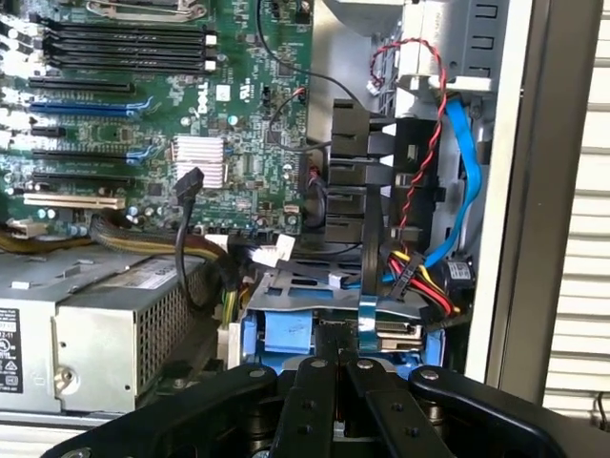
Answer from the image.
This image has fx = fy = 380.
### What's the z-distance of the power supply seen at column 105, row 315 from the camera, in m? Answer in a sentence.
Relative to the camera, the power supply seen at column 105, row 315 sits at a depth of 0.207m.

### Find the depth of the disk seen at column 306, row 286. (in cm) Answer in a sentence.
The z-distance from the camera to the disk seen at column 306, row 286 is 26.5cm.

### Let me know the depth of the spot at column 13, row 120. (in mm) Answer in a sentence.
The depth of the spot at column 13, row 120 is 340mm.

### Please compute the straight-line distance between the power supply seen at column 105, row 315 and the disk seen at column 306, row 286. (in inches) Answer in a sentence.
Taking depth into account, the power supply seen at column 105, row 315 and the disk seen at column 306, row 286 are 5.0in apart.

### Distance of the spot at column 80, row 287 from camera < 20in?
yes

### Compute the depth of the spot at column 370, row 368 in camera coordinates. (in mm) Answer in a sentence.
From the lens, the spot at column 370, row 368 is about 109mm away.

